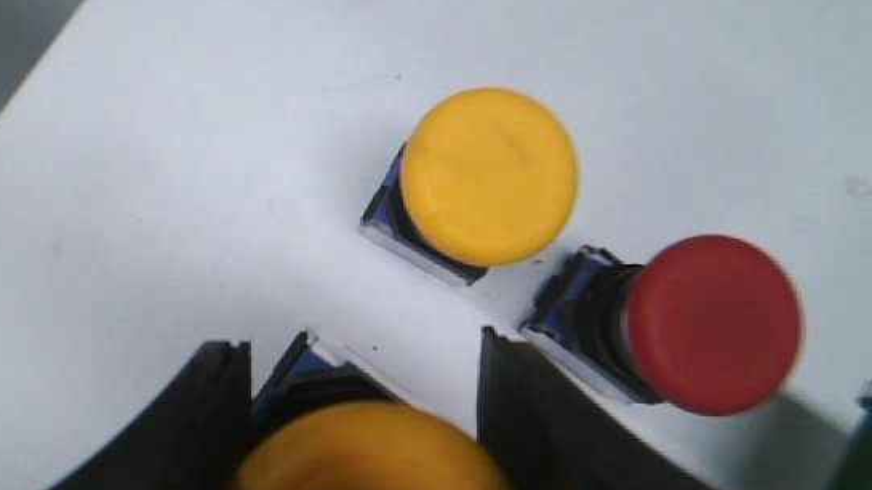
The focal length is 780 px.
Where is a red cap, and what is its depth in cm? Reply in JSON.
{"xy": [714, 309], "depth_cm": 16.5}
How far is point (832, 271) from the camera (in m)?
0.249
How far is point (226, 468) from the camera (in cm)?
11.0
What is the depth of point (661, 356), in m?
0.163
